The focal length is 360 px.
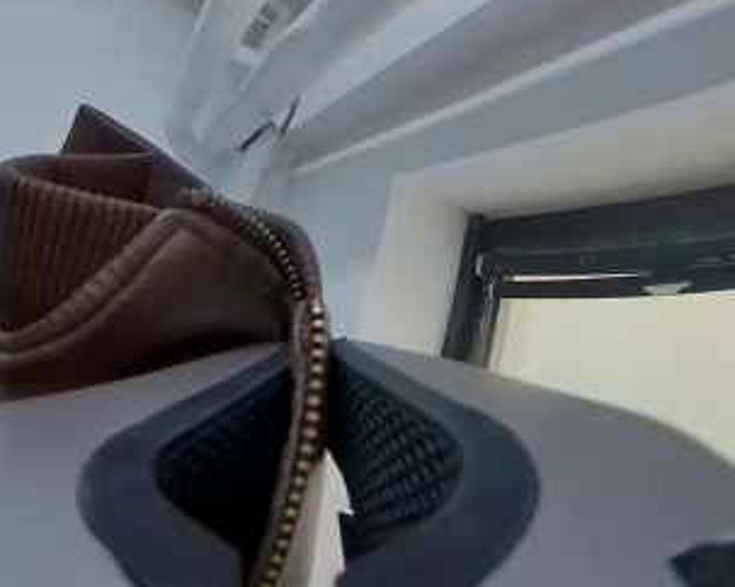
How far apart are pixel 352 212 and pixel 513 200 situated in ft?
1.256

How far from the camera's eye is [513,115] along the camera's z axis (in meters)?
0.565

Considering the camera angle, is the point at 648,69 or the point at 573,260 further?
the point at 573,260

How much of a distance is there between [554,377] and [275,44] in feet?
3.214

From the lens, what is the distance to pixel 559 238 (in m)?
0.762

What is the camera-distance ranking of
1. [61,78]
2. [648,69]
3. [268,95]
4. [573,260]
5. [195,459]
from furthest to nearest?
[61,78], [268,95], [573,260], [648,69], [195,459]

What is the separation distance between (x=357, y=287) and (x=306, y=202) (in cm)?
52.1

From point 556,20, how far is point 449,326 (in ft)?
2.266

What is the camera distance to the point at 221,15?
0.580 m

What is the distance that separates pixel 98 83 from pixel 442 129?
1.527 metres

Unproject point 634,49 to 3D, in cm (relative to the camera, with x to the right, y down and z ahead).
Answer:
(40.2, -30.7, 39.6)

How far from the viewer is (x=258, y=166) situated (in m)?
1.178

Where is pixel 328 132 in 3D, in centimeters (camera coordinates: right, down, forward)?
(-12.2, -52.6, 112.3)

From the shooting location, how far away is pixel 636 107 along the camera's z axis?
1.276 ft

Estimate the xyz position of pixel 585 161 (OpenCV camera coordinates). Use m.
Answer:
(0.367, -0.192, 0.545)

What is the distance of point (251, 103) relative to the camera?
920mm

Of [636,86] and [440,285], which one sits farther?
[440,285]

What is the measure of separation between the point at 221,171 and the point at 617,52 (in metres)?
1.583

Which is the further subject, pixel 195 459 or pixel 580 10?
pixel 580 10

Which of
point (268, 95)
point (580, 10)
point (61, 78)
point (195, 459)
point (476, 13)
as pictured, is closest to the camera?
point (195, 459)

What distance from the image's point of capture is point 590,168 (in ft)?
1.850

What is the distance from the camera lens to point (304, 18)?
1.976ft

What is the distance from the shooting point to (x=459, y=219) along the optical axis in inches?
36.32
